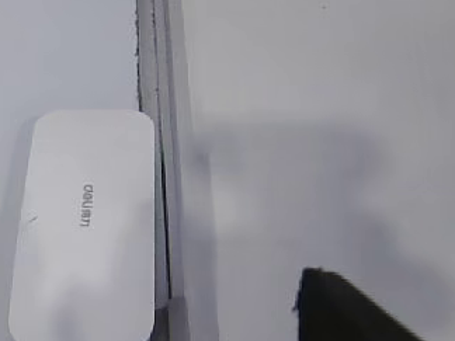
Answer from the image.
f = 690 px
Q1. Fingertips to the white eraser at pixel x=87, y=237, what's the distance? Answer in millimetres.
A1. 185

